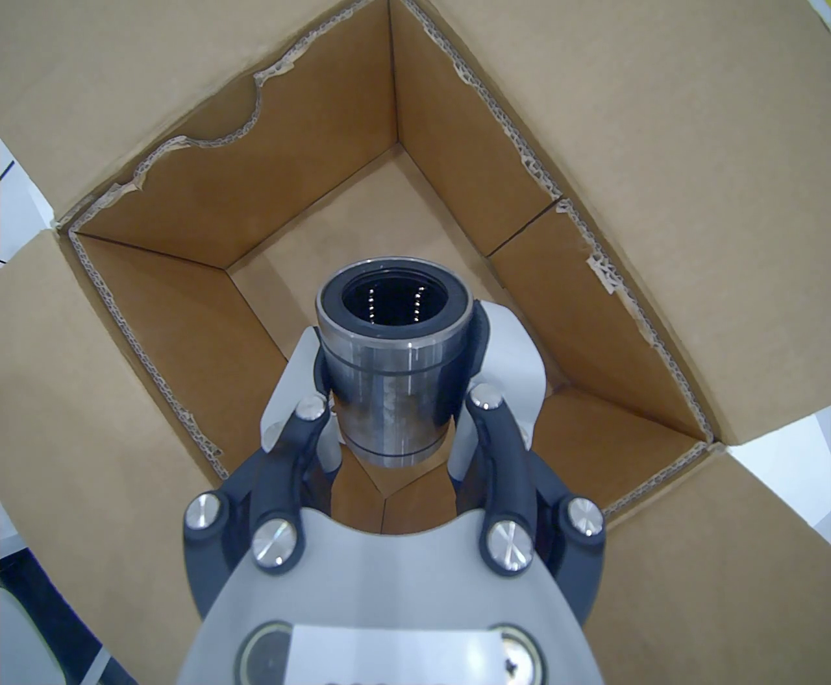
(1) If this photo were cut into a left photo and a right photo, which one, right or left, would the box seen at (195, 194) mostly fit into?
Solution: left
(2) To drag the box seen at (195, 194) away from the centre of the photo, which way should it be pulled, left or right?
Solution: left
